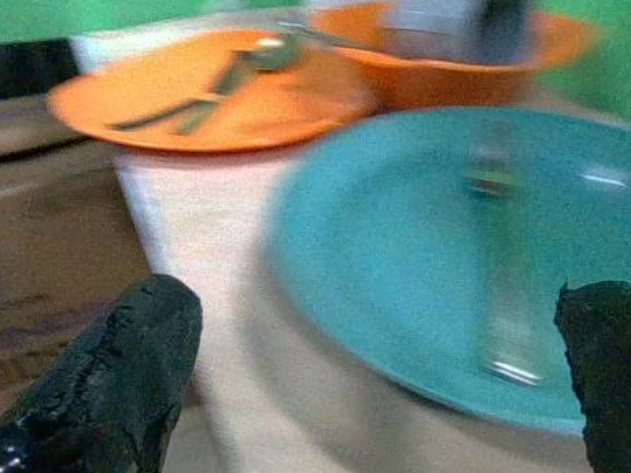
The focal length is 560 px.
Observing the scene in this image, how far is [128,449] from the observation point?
0.229 ft

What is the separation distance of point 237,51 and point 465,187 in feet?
0.873

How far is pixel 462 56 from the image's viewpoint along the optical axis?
13.26 inches

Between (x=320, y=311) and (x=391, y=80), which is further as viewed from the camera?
(x=391, y=80)

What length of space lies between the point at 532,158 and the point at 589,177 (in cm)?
2.9

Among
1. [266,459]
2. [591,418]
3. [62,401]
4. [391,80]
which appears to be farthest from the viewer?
[391,80]

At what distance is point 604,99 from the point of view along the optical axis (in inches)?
13.97

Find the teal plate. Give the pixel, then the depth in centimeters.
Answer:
(454,254), 24.2 centimeters

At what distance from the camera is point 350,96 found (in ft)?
1.229

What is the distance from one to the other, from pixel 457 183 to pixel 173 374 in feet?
0.718

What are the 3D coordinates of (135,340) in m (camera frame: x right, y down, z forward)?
(-0.024, 0.014, 0.075)

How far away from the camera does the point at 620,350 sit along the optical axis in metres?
0.076

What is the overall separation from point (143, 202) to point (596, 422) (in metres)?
0.256

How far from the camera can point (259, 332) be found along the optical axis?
0.210m

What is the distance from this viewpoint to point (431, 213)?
0.264 m

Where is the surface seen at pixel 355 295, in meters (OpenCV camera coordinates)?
(0.016, 0.023, 0.218)

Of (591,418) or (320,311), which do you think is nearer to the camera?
(591,418)

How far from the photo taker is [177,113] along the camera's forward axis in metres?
0.387
